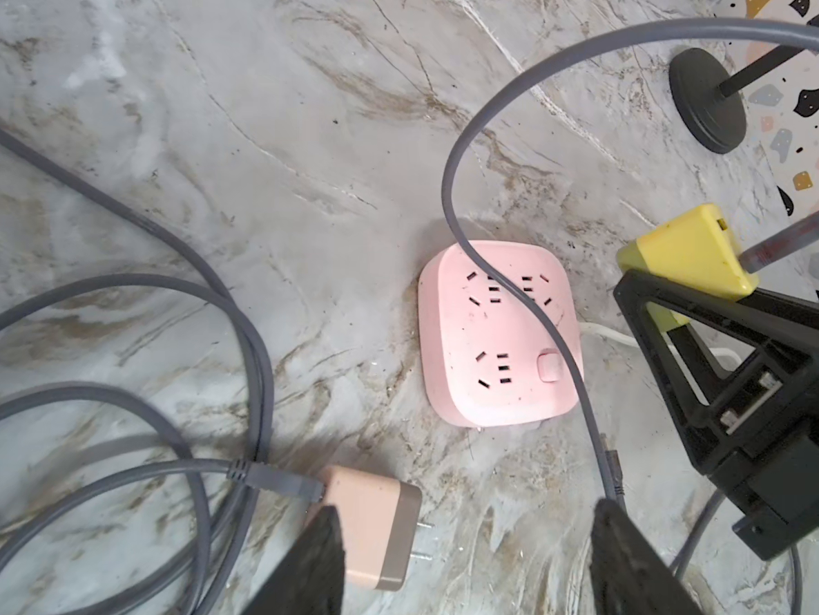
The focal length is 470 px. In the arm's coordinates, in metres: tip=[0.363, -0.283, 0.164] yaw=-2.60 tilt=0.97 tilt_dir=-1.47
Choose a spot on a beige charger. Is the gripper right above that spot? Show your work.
Beige charger: at (370, 524)
Spot straight below the gripper: (307, 491)
Error right in the picture ≈ 0.026 m
Error up in the picture ≈ -0.012 m
Picture right, in the arm's axes = (cos(yaw), sin(yaw)) = (cos(-2.60), sin(-2.60)) = (-0.857, -0.516)
Picture up, in the arm's axes = (-sin(yaw), cos(yaw)) = (0.516, -0.857)
Move = error right × picture right + error up × picture up = 0.026 × (-0.857, -0.516) + (-0.012) × (0.516, -0.857) = (-0.028, -0.003) m
Target = tip + move = (0.363, -0.283) + (-0.028, -0.003) = (0.335, -0.286) m
Length of the move = √((-0.028)² + (-0.003)²) = 0.028 m
Lined up (within 0.02 m)? 0.028 ≥ 0.02, so no
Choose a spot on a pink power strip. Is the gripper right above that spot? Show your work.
Pink power strip: at (495, 335)
Spot straight below the gripper: (307, 491)
Error right in the picture ≈ 0.090 m
Error up in the picture ≈ 0.071 m
Picture right, in the arm's axes = (cos(yaw), sin(yaw)) = (cos(-2.60), sin(-2.60)) = (-0.857, -0.516)
Picture up, in the arm's axes = (-sin(yaw), cos(yaw)) = (0.516, -0.857)
Move = error right × picture right + error up × picture up = 0.090 × (-0.857, -0.516) + 0.071 × (0.516, -0.857) = (-0.040, -0.107) m
Target = tip + move = (0.363, -0.283) + (-0.040, -0.107) = (0.323, -0.390) m
Length of the move = √((-0.040)² + (-0.107)²) = 0.114 m
Lined up (within 0.02 m)? 0.114 ≥ 0.02, so no
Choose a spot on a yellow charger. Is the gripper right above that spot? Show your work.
Yellow charger: at (689, 251)
Spot straight below the gripper: (307, 491)
Error right in the picture ≈ 0.125 m
Error up in the picture ≈ 0.089 m
Picture right, in the arm's axes = (cos(yaw), sin(yaw)) = (cos(-2.60), sin(-2.60)) = (-0.857, -0.516)
Picture up, in the arm's axes = (-sin(yaw), cos(yaw)) = (0.516, -0.857)
Move = error right × picture right + error up × picture up = 0.125 × (-0.857, -0.516) + 0.089 × (0.516, -0.857) = (-0.061, -0.141) m
Target = tip + move = (0.363, -0.283) + (-0.061, -0.141) = (0.302, -0.424) m
Length of the move = √((-0.061)² + (-0.141)²) = 0.154 m
Lined up (within 0.02 m)? 0.154 ≥ 0.02, so no
